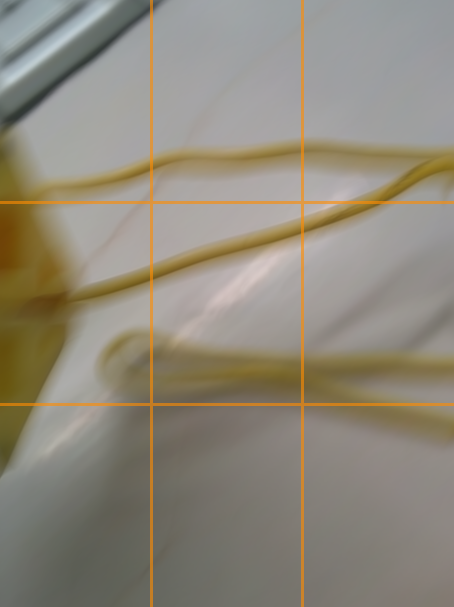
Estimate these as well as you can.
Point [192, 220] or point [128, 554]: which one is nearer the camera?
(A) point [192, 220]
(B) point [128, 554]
(B)
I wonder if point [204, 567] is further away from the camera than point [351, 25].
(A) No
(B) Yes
(A)
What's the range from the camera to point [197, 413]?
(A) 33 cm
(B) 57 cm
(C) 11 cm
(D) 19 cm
(C)
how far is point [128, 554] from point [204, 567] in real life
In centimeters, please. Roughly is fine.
2 cm.
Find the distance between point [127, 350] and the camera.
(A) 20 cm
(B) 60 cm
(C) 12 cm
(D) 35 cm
(C)
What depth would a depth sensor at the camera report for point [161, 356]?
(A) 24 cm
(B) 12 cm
(B)
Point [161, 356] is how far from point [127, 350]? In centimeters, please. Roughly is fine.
1 cm.
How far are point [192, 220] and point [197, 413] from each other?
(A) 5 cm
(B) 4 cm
(A)
